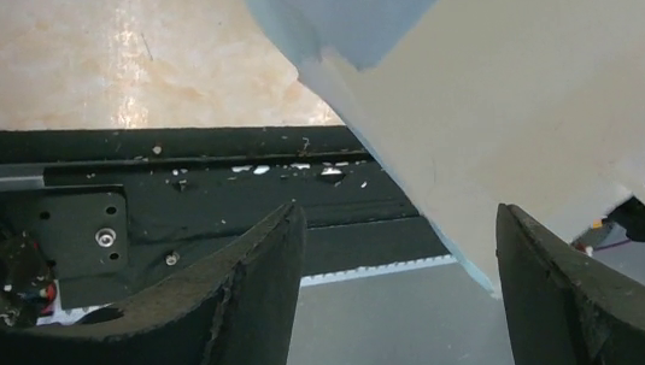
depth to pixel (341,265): 19.8 inches
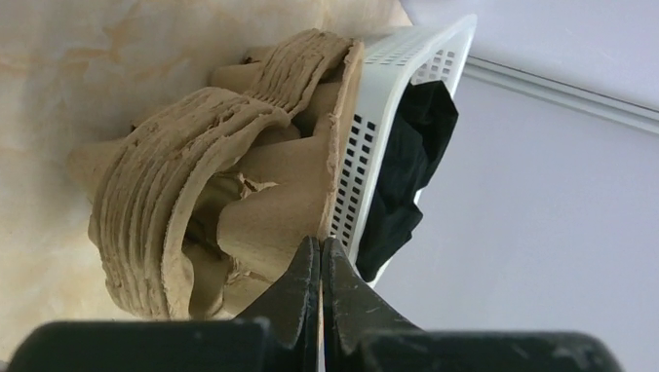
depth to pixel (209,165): 6.4 inches
